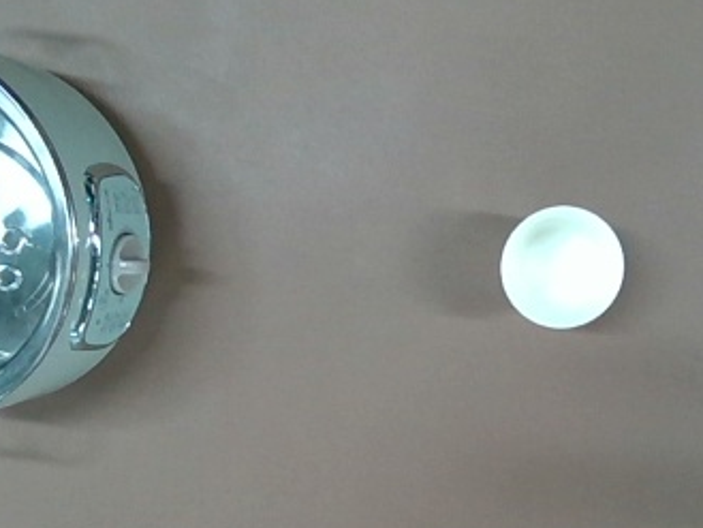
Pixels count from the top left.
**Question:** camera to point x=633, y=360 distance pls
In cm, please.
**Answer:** 59.6

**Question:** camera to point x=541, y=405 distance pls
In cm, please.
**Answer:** 60.7

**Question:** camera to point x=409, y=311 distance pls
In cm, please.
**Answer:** 61.6

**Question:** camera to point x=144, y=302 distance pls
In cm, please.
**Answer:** 64.2

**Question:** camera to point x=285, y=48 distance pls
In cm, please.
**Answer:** 61.9

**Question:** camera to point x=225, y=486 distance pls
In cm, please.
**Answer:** 64.1

